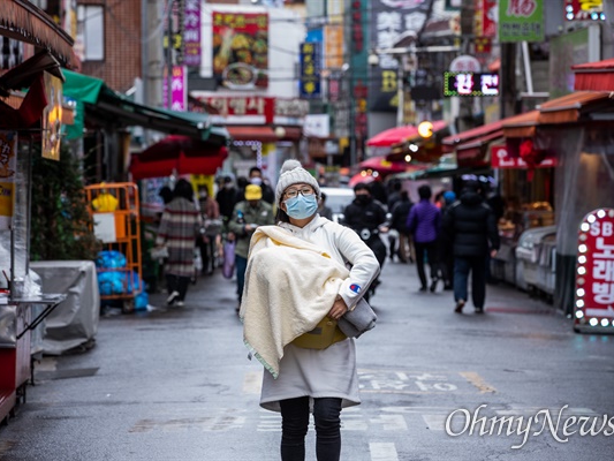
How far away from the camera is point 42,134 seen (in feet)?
32.0

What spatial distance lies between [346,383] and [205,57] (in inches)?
2262

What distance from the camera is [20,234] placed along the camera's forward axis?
10940mm

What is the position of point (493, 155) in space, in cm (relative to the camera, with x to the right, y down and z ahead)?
(330, -133, 2244)

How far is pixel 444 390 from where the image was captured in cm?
1089

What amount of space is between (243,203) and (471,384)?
6934mm

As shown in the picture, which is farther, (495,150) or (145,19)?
(145,19)

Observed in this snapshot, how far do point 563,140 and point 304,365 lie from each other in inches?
505

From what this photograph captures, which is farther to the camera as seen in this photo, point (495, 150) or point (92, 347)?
point (495, 150)

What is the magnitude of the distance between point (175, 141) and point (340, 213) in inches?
298

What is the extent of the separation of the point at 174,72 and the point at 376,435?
26.5 meters

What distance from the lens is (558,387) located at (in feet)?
36.5

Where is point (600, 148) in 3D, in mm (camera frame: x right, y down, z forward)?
(4059, -1138, 17567)

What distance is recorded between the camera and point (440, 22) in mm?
50923

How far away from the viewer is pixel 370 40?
7210 centimetres

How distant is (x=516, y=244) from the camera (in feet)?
76.2

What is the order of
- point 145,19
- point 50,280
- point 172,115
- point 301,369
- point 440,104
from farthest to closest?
point 440,104
point 145,19
point 172,115
point 50,280
point 301,369

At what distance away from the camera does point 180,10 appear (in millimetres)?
33628

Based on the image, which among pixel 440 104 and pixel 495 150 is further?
pixel 440 104

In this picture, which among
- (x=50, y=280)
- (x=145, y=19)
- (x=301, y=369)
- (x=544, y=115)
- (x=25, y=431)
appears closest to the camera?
(x=301, y=369)

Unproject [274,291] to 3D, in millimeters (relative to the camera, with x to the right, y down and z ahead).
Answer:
(-167, 314, 6585)

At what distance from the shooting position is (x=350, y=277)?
6.58m

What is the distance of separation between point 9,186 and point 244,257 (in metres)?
7.56
